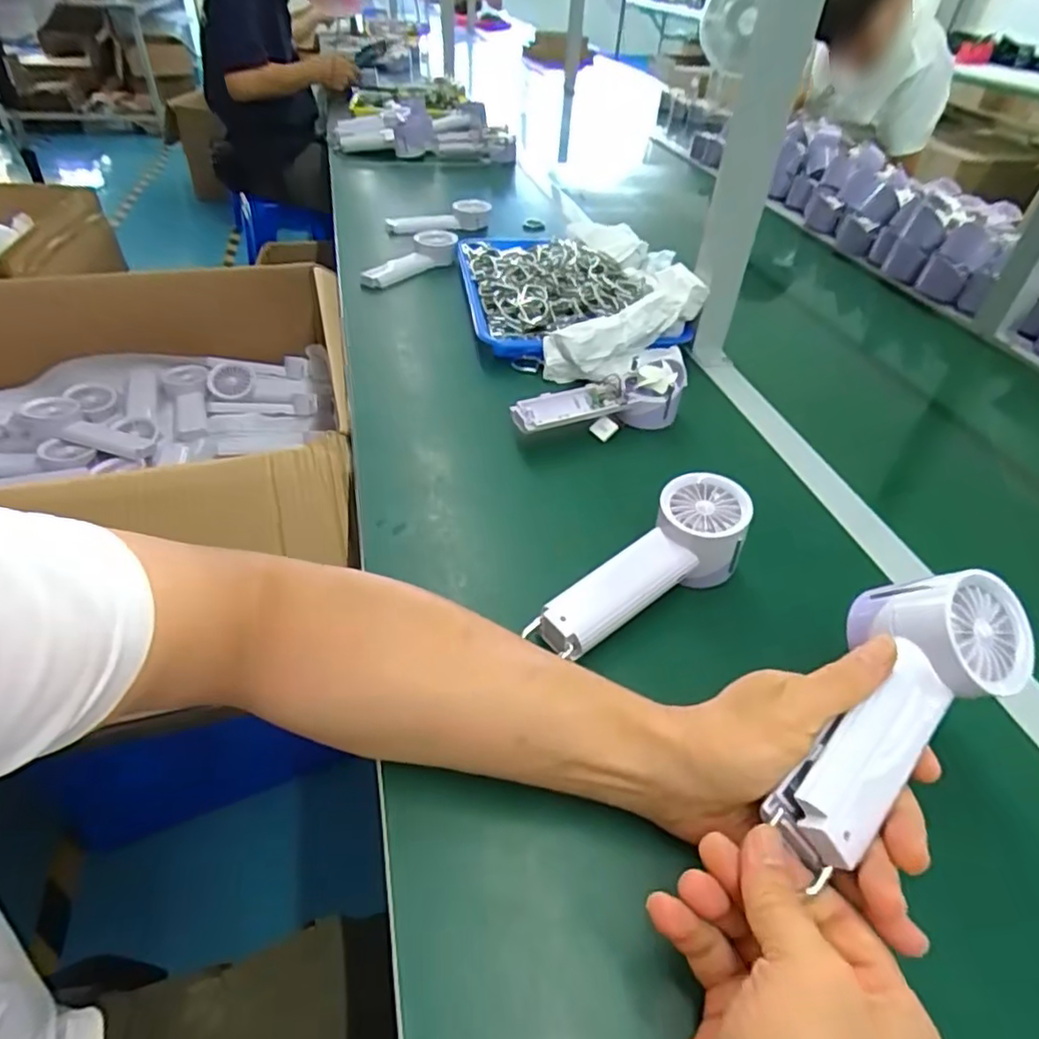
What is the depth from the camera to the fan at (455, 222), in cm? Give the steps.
Opposite edges: (385, 220), (490, 214)
True size parallel to the image plane ≈ 17.9 cm
Size in pixels = √((490 − 385)² + (220 − 214)²) = 105 px
Focal length ≈ 630 px
Depth = focal length × true size / size in pixels = 630 × 17.9 / 105 = 107.4 cm
